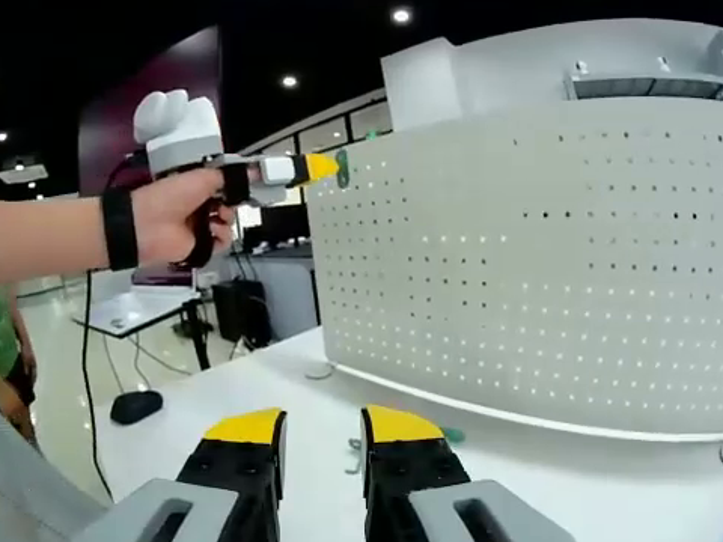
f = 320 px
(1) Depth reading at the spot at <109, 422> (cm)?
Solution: 34.5cm
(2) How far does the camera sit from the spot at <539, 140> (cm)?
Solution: 27.6cm
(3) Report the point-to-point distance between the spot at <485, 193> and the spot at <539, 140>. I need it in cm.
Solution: 8.9cm
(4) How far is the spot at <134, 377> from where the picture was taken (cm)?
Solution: 199.0cm
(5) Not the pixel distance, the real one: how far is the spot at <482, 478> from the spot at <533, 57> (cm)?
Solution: 300.4cm
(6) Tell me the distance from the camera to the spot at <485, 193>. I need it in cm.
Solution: 33.2cm
